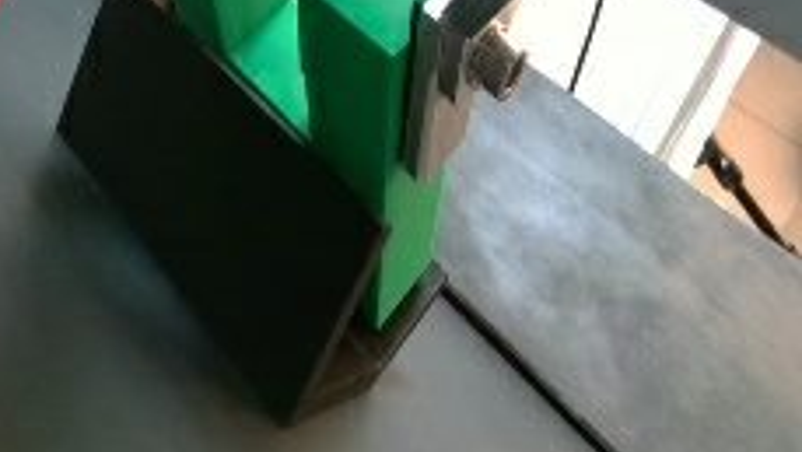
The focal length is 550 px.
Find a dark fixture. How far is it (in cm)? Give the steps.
Pixel: (222, 229)
Edges: (161, 260), (288, 130)
Apparent size = √((288 − 161)² + (260 − 130)²) = 182 px
Real size ≈ 5.2 cm
Depth = focal length × real size / apparent size = 550 × 5.2 / 182 = 15.7 cm
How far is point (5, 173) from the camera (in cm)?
15.2
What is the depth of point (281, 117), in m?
0.15
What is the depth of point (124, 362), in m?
0.12
